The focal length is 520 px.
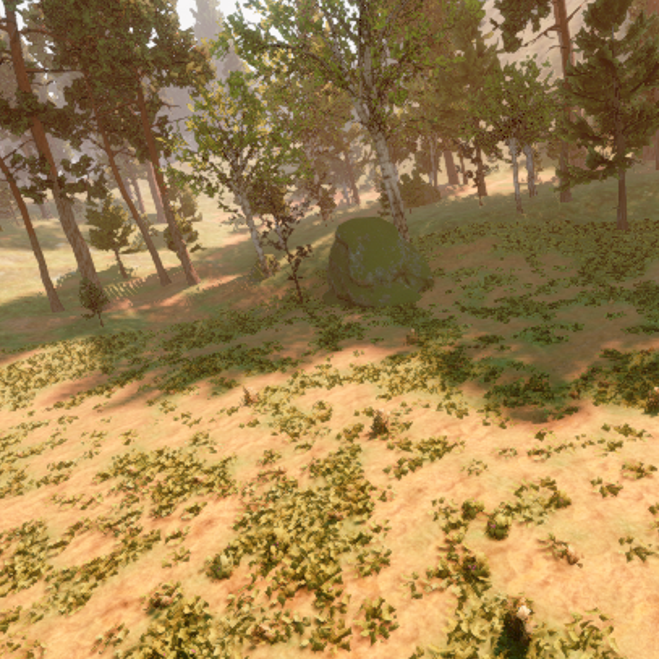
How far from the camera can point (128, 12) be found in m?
36.5

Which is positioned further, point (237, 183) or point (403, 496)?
point (237, 183)

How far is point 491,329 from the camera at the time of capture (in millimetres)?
24886

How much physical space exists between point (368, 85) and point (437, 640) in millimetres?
33738

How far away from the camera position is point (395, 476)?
1512 cm

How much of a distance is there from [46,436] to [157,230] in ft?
153

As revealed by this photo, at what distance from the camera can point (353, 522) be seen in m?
13.6

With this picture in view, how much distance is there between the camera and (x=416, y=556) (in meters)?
12.1

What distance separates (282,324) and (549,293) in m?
15.7

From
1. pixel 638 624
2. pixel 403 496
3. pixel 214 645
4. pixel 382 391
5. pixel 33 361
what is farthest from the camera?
pixel 33 361

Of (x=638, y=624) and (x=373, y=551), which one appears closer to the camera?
(x=638, y=624)

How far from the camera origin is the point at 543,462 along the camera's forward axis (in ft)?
47.4

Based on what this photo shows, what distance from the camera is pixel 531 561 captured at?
438 inches

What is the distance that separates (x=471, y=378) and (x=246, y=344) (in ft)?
45.2

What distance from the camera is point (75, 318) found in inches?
1618

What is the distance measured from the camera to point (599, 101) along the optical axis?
98.0ft

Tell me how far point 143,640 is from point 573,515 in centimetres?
1029

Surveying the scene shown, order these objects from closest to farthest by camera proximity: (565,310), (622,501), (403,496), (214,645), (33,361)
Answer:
(214,645)
(622,501)
(403,496)
(565,310)
(33,361)

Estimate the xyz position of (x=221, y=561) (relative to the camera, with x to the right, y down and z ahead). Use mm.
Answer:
(-2612, 5713, 12901)

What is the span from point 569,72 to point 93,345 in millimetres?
33949

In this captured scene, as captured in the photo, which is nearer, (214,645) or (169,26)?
(214,645)

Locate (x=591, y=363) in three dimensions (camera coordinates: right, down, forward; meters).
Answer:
(10.55, 1.37, 19.87)

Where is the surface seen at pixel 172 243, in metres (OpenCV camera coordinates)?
(-14.12, -7.79, 49.11)
